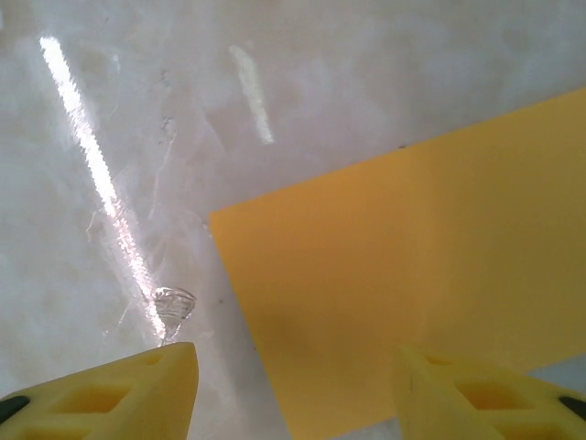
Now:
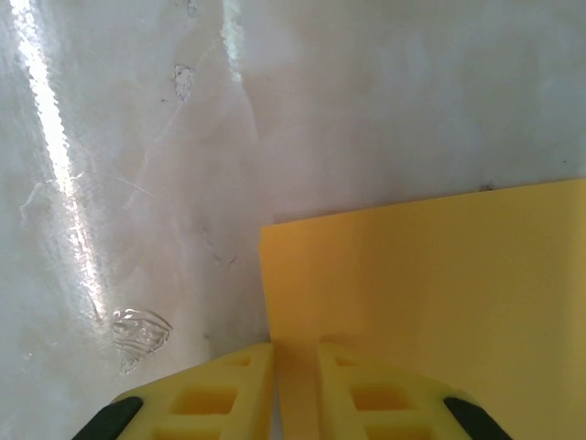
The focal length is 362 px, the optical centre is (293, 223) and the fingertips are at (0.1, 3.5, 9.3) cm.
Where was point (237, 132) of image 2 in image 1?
[211, 151]
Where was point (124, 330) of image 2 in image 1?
[163, 304]
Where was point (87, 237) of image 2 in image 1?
[129, 243]
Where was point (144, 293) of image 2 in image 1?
[172, 276]
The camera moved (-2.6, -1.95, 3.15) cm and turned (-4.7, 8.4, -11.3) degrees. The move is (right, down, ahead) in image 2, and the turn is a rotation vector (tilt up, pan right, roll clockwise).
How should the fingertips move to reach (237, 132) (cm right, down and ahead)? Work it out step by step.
Same point in image 1: (211, 151)
Lens distortion: small
With the camera's turn undone = (211, 151) rotated by (4.7, -8.4, 11.3) degrees = (171, 95)
Disparity in x = 171 - 237 = -66 px
Pixels from centre = 171 - 293 = -122 px
Depth = (focal length * move right - pixels from centre * move ahead) / disparity = (362 * (-2.6) - (-122) * 3.15) / (-66) = (-941.2 - (-384.3)) / (-66) = -556.9 / (-66) = 8.4 cm
Right of the camera = (x - centre x) * depth / focal length = (237 - 293) * 8.4 / 362 = -1.3 cm
Down from the camera = (y - centre y) * depth / focal length = (132 - 223) * 8.4 / 362 = -2.1 cm
From the fingertips = (right, down, depth) - fingertips = (-1.3, -2.1, 8.4) - (0.1, 3.5, 9.3) = (-1.4, -5.6, -0.9) cm
Between the fingers? no
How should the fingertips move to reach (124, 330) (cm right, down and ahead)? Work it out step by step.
Same point in image 1: (163, 304)
Lens distortion: small
With the camera's turn undone = (163, 304) rotated by (4.7, -8.4, 11.3) degrees = (90, 244)
Disparity in y = 244 - 330 = -86 px
Pixels from centre = 244 - 223 = 21 px
Depth = (focal length * move down - pixels from centre * move ahead) / disparity = (362 * (-1.95) - 21 * 3.15) / (-86) = (-705.9 - 66.15) / (-86) = -772.05 / (-86) = 9.0 cm
Right of the camera = (x - centre x) * depth / focal length = (124 - 293) * 9.0 / 362 = -4.2 cm
Down from the camera = (y - centre y) * depth / focal length = (330 - 223) * 9.0 / 362 = 2.7 cm
From the fingertips = (right, down, depth) - fingertips = (-4.2, 2.7, 9.0) - (0.1, 3.5, 9.3) = (-4.3, -0.8, -0.3) cm
Between the fingers? maybe
